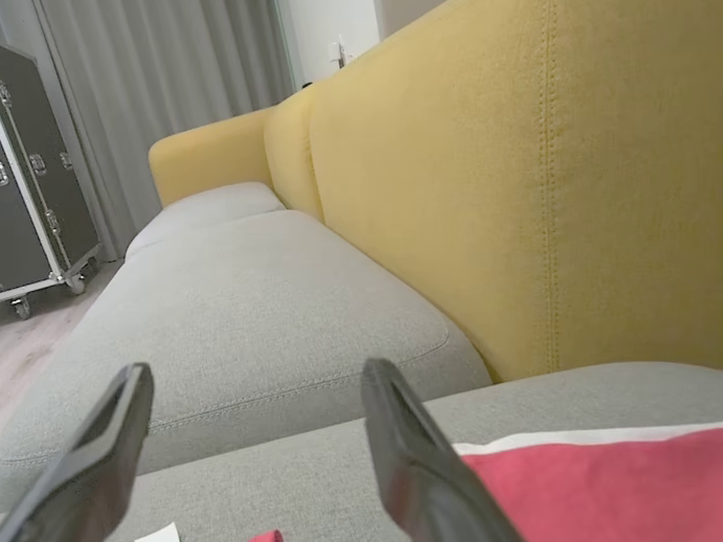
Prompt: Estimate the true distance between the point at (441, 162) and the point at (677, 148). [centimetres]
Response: approximately 22.3 cm

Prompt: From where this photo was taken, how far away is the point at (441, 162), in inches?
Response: approximately 25.0 in

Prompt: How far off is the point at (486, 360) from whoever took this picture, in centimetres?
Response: approximately 60.4 cm

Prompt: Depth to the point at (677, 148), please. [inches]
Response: approximately 19.1 in

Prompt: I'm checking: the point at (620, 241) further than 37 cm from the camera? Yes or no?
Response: yes

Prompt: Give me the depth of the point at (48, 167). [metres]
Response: approximately 2.538 m

